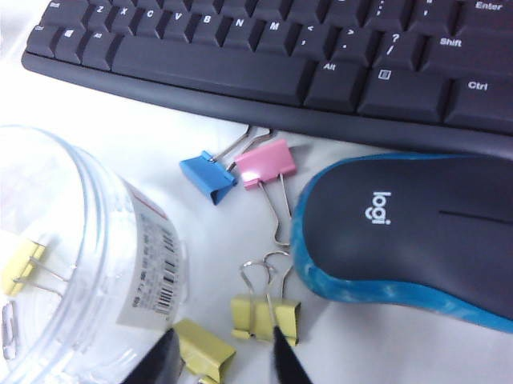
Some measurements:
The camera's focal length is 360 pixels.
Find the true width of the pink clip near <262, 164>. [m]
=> The pink clip near <262, 164>: about 0.016 m.
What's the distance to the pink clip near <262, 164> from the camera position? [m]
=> 0.169 m, roughly.
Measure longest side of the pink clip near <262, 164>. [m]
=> That's around 0.025 m.
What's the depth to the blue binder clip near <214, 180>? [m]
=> That's 0.171 m.
